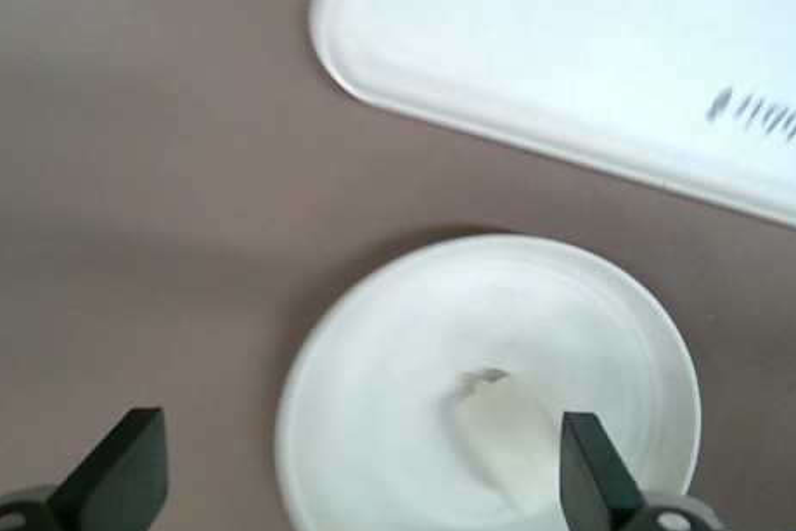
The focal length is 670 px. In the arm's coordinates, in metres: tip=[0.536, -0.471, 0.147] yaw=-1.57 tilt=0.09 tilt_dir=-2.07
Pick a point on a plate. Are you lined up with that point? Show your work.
Plate: pixel (385, 467)
Spot straight below the gripper: (357, 296)
Gap right in the picture ≈ 0.011 m
Gap up in the picture ≈ -0.091 m
Picture right, in the arm's axes = (cos(yaw), sin(yaw)) = (cos(-1.57), sin(-1.57)) = (0.001, -1.000)
Picture up, in the arm's axes = (-sin(yaw), cos(yaw)) = (1.000, 0.001)
Move = gap right × picture right + gap up × picture up = 0.011 × (0.001, -1.000) + (-0.091) × (1.000, 0.001) = (-0.091, -0.011) m
New position = tip + move = (0.536, -0.471) + (-0.091, -0.011) = (0.445, -0.482) m
Length of the move = √((-0.091)² + (-0.011)²) = 0.092 m
Lined up (within 0.02 m)? 0.092 ≥ 0.02, so no
